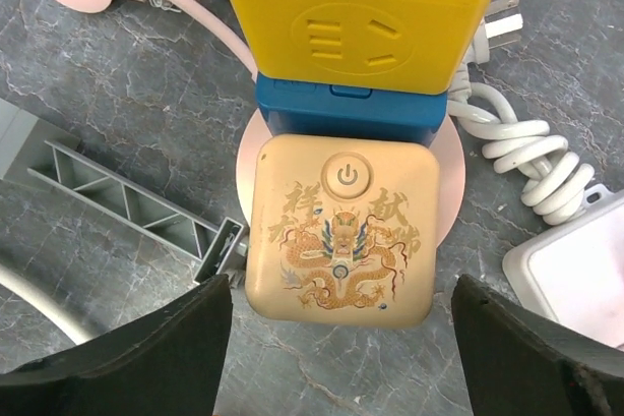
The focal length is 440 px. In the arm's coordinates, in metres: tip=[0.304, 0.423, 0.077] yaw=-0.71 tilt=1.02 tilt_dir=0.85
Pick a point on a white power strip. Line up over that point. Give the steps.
White power strip: at (571, 270)
Where the gripper would land: (341, 282)
Offset right in the picture ≈ 0.098 m
Offset up in the picture ≈ 0.006 m
Picture right, in the arm's axes = (cos(yaw), sin(yaw)) = (cos(-0.71), sin(-0.71)) = (0.758, -0.652)
Picture up, in the arm's axes = (-sin(yaw), cos(yaw)) = (0.652, 0.758)
Move = offset right · picture right + offset up · picture up = 0.098 · (0.758, -0.652) + 0.006 · (0.652, 0.758) = (0.078, -0.059) m
Target = tip + move = (0.304, 0.423) + (0.078, -0.059) = (0.382, 0.364) m
Length of the move = √(0.078² + (-0.059)²) = 0.098 m
Lined up before the move (within 0.02 m)? 0.098 ≥ 0.02, so no
